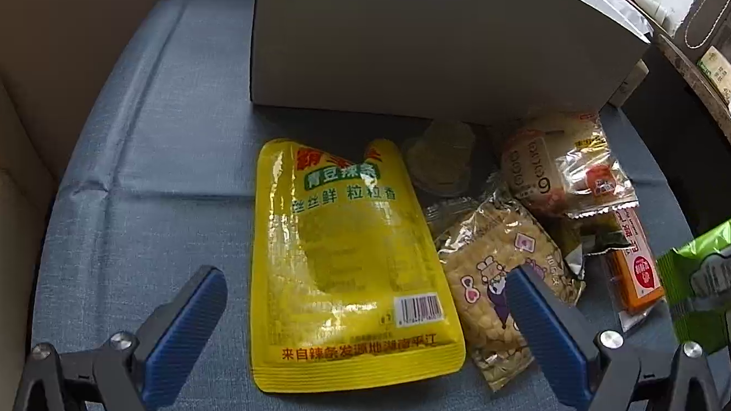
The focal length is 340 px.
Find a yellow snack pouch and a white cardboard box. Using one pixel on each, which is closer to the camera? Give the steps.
Yellow snack pouch: at (351, 304), depth ≈ 12.7 cm
White cardboard box: at (373, 16), depth ≈ 15.9 cm
Comparison: 12.7 < 15.9
Closer to the camera: yellow snack pouch
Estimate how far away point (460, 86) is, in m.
0.206
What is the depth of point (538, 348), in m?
0.080
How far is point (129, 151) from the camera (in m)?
0.153
